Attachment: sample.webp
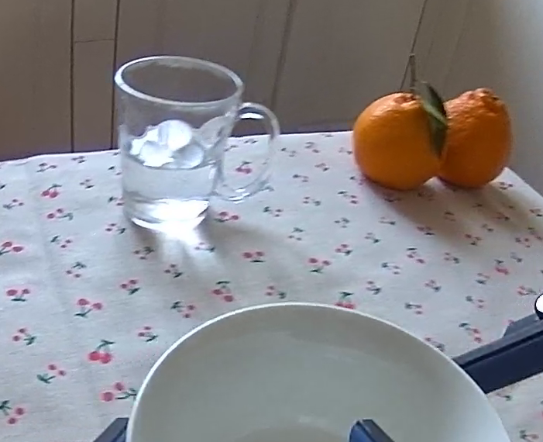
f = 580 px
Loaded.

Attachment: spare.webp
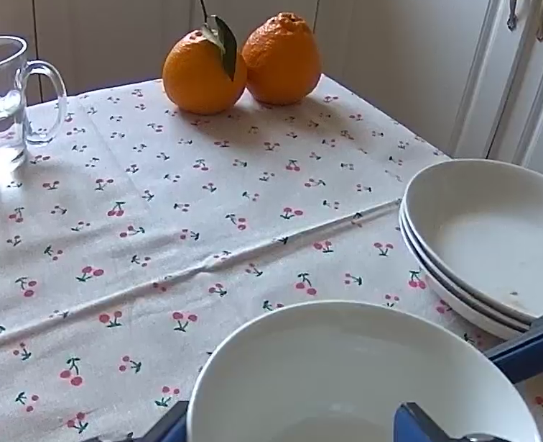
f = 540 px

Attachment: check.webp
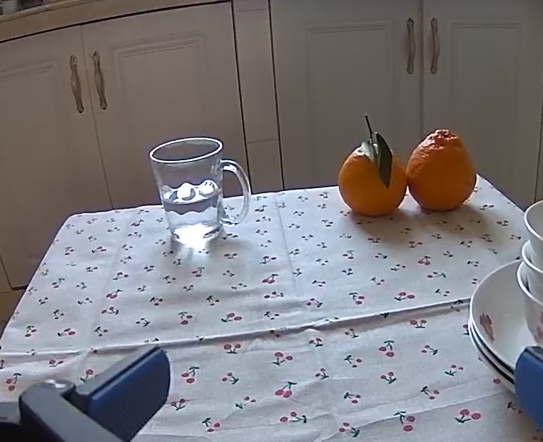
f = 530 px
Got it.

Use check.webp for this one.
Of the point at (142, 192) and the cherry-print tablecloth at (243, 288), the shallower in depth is the cherry-print tablecloth at (243, 288).
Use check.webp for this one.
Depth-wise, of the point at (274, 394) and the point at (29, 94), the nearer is the point at (274, 394).
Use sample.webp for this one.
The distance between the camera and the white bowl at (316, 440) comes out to 175 mm.
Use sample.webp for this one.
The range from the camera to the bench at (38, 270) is 327 mm.
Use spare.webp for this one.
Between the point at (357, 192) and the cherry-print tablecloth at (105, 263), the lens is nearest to the cherry-print tablecloth at (105, 263).
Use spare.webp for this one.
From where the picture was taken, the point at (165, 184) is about 406 mm away.
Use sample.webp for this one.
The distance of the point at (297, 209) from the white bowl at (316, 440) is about 265 mm.
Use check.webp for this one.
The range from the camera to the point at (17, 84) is 1197 mm.
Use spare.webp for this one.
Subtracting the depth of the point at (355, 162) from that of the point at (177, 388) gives -200 mm.
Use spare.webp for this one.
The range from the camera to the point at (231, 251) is 350 mm.
